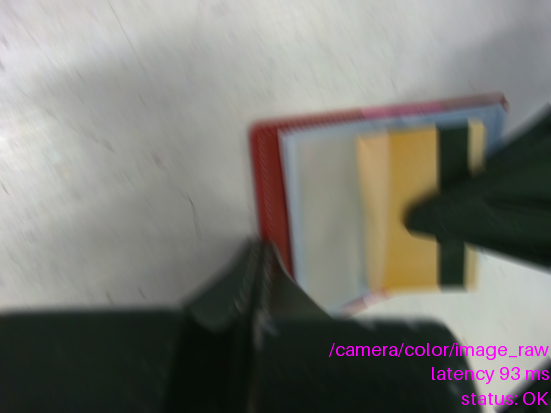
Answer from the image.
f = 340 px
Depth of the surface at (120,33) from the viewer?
~0.111 m
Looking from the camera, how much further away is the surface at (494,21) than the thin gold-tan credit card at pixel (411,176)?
~0.026 m
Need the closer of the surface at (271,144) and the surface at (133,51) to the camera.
The surface at (133,51)
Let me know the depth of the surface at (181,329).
~0.037 m
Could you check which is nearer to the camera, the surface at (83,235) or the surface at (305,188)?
The surface at (83,235)
